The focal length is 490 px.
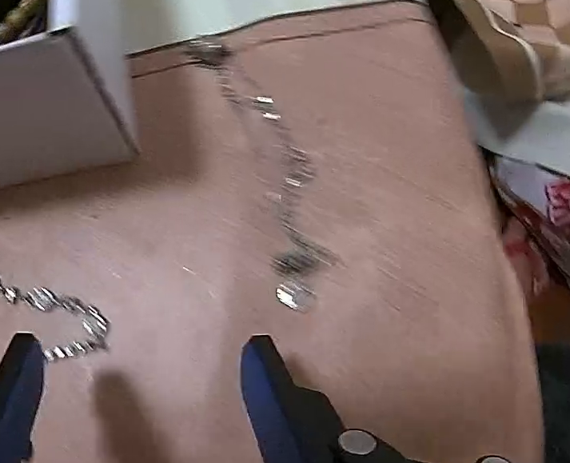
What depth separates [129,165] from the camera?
0.536 feet

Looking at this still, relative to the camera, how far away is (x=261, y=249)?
0.513ft

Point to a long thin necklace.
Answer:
[296,169]

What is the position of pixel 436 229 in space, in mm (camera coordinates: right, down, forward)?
(52, -1, 162)

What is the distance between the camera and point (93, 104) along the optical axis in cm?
12.7

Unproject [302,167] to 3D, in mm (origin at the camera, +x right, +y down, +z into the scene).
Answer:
(6, -21, 166)

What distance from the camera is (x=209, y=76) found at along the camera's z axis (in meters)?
0.175

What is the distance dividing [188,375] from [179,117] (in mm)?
89

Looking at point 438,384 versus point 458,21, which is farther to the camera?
point 458,21

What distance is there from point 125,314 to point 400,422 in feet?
0.306

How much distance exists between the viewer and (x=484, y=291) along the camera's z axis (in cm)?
15.7

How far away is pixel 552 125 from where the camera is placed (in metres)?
0.518

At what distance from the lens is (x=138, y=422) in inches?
5.43

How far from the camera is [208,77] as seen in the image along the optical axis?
6.90 inches

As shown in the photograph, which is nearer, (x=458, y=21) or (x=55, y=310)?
(x=55, y=310)

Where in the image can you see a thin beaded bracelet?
[5, 308]

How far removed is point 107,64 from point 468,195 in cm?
12.7

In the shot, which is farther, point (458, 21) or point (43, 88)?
point (458, 21)

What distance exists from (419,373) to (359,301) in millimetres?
30
